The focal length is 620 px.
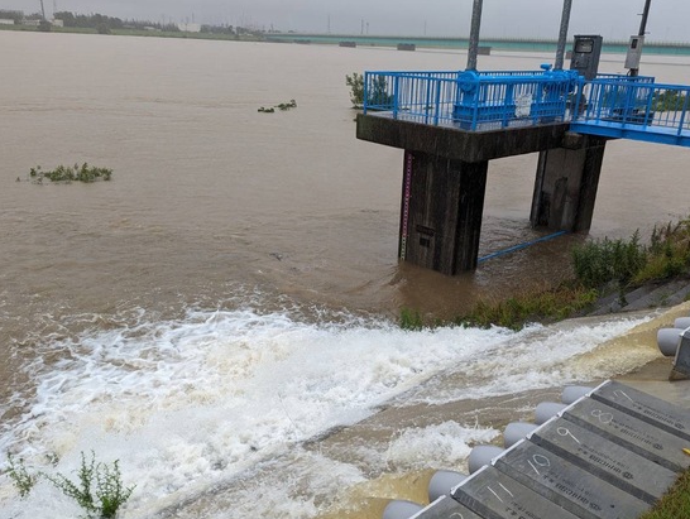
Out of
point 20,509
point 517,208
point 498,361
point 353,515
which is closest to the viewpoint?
point 353,515

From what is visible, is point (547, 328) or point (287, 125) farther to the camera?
point (287, 125)

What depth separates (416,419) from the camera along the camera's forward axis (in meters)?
6.69

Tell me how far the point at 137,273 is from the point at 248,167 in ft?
38.0

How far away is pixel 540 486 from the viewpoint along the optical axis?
400 centimetres

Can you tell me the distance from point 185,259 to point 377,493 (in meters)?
10.2

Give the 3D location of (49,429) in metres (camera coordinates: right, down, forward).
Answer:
(-3.74, 2.17, 7.93)

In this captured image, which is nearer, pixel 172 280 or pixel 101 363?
pixel 101 363

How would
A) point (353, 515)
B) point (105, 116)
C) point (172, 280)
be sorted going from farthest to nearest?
point (105, 116) > point (172, 280) > point (353, 515)

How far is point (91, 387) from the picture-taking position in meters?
8.91

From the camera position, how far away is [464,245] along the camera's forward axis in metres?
13.3

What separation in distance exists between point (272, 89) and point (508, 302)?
48.3m

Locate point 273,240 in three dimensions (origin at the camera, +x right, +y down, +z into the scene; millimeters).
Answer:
(-1831, -483, 16048)

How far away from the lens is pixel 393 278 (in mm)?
13423

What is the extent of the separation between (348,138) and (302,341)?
2382 cm

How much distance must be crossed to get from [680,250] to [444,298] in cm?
450

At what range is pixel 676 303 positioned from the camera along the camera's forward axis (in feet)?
31.4

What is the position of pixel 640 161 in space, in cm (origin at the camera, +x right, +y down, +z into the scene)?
(1445, -483, 2995)

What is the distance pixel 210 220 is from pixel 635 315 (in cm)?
1180

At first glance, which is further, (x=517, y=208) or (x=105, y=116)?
(x=105, y=116)

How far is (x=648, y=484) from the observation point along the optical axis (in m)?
3.97

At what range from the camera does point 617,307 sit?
10250 millimetres

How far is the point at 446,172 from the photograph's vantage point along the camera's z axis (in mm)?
12658
